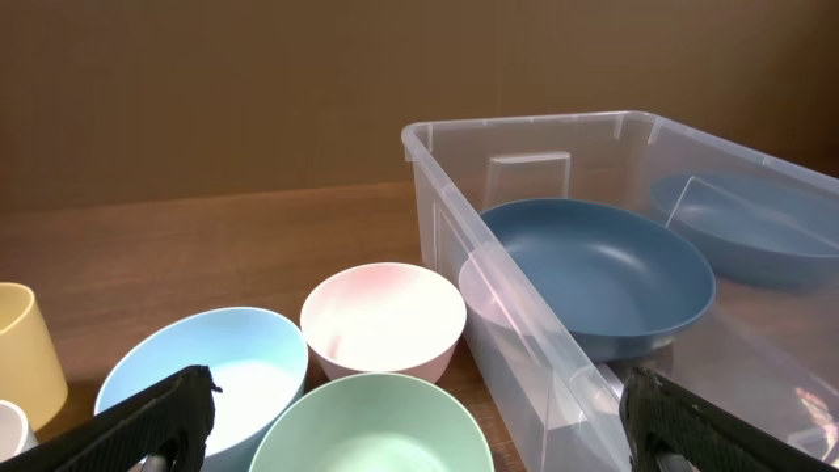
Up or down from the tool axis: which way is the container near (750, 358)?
Down
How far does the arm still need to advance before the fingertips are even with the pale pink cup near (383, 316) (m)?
About 0.222 m
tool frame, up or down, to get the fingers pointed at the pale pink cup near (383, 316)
Down
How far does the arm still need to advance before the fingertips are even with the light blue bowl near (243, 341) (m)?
About 0.177 m
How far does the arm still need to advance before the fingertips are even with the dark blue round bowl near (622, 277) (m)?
About 0.250 m
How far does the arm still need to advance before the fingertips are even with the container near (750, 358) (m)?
About 0.184 m
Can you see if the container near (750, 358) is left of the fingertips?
No
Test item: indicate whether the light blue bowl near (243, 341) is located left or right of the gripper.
Left
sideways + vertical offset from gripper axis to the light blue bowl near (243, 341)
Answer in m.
Left by 0.131 m; down by 0.135 m
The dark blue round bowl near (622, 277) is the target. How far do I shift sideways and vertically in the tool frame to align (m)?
Right by 0.177 m; down by 0.124 m
